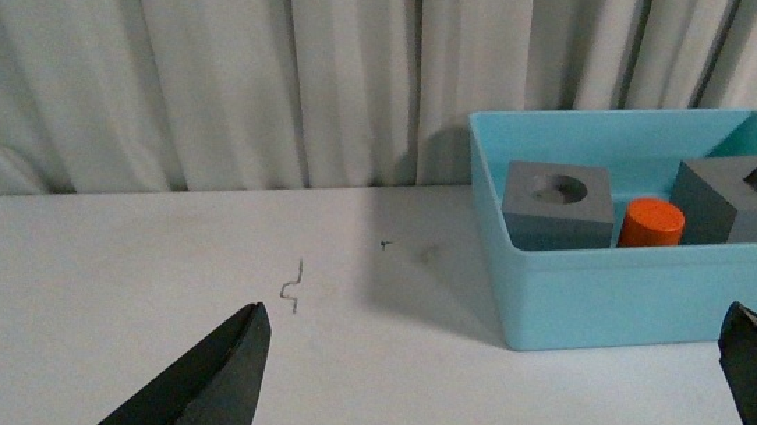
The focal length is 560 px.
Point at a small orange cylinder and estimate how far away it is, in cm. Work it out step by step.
Location: (654, 222)
Edges: (623, 222), (683, 222)
Apparent span = 683 - 623 = 60 px
Real span ≈ 4.5 cm
Depth = focal length × real span / apparent span = 560 × 4.5 / 60 = 42.0 cm
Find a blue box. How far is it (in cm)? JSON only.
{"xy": [575, 298], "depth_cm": 39.1}
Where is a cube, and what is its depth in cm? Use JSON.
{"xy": [555, 205], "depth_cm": 45.1}
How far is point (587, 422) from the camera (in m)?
0.376
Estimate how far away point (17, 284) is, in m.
0.492
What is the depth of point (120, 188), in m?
0.615
